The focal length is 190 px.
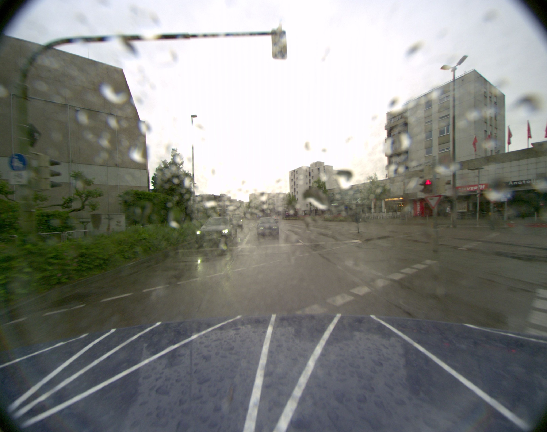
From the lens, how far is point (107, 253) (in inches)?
231

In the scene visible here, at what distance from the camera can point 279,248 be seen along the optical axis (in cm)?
973

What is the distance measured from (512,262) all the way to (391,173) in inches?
1004

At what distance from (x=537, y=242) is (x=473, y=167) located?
23293 mm

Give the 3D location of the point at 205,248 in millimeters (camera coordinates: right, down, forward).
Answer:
(-3857, 1678, 10667)

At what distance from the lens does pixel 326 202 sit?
164ft

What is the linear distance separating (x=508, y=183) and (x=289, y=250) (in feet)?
101

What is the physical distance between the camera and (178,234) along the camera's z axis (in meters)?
11.1

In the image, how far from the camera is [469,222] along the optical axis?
64.5 feet

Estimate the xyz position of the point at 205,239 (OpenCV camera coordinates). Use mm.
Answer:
(-3719, 1115, 10273)

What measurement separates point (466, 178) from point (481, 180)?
4.75 ft

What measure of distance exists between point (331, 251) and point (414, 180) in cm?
3194

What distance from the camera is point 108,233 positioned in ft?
24.9

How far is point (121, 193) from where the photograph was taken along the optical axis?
17.6 m

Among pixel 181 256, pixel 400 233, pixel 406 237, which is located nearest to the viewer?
pixel 181 256

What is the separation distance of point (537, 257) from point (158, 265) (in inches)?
557

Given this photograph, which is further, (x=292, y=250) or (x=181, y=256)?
(x=181, y=256)

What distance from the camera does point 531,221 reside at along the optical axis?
60.5ft

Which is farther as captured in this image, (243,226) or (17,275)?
(243,226)

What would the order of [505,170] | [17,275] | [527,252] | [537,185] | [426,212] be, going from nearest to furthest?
[17,275]
[527,252]
[537,185]
[505,170]
[426,212]

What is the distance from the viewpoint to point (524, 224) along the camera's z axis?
16.2 metres

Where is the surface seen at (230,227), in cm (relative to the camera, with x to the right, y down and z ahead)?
(-271, 58, 1173)

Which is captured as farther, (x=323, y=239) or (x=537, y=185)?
(x=537, y=185)
